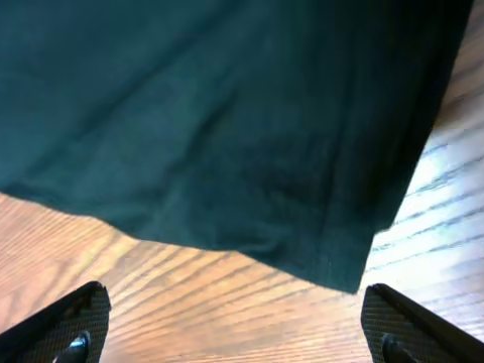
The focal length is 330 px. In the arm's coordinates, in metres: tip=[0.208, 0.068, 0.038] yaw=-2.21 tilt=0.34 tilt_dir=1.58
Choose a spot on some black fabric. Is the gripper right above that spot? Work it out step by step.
Black fabric: at (214, 122)
Spot straight below the gripper: (266, 202)
Error right in the image ≈ -0.021 m
Error up in the image ≈ 0.032 m
Image right, in the arm's axes = (cos(yaw), sin(yaw)) = (cos(-2.21), sin(-2.21)) = (-0.597, -0.803)
Image up, in the arm's axes = (-sin(yaw), cos(yaw)) = (0.803, -0.597)
Move = error right · image right + error up · image up = -0.021 · (-0.597, -0.803) + 0.032 · (0.803, -0.597) = (0.038, -0.002) m
New position = tip + move = (0.208, 0.068) + (0.038, -0.002) = (0.246, 0.066) m
Distance to move = √(0.038² + (-0.002)²) = 0.038 m
Lined up (within 0.02 m)? 0.038 ≥ 0.02, so no
